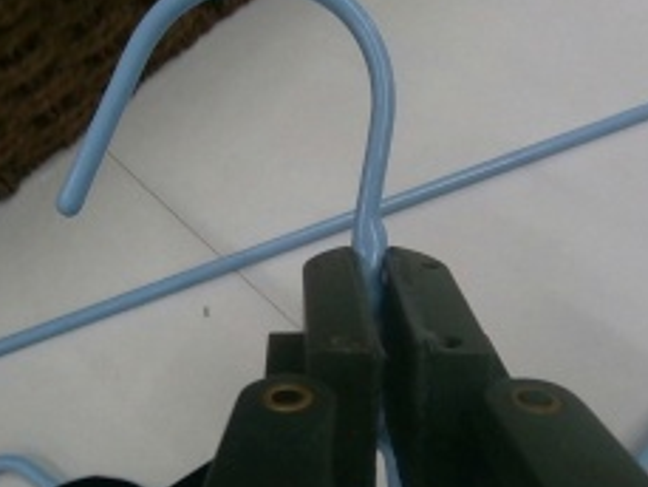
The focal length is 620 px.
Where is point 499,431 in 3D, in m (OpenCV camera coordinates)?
(0.019, 0.021, 0.067)

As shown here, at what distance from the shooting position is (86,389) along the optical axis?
0.17 metres

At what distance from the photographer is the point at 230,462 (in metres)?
0.06

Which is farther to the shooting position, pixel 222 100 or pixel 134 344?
pixel 222 100

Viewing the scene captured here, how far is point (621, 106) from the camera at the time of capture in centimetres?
20.9

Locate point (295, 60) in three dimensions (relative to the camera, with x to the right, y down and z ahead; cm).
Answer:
(-1.1, -6.7, 22.8)

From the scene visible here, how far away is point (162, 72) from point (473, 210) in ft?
0.41

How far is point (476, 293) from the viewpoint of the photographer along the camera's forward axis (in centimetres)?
18.1

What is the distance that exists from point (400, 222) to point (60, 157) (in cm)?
12.0

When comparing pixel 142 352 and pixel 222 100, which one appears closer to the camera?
pixel 142 352

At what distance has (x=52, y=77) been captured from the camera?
195 mm

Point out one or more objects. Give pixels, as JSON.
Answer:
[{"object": "blue wire hanger", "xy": [380, 106]}]

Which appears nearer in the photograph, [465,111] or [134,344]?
[134,344]

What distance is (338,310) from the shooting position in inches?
3.43

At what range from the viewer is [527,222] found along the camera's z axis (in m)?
0.19

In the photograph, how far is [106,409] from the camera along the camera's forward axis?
0.17 m

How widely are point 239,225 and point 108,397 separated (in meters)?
0.07

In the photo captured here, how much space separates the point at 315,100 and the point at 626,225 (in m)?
0.11
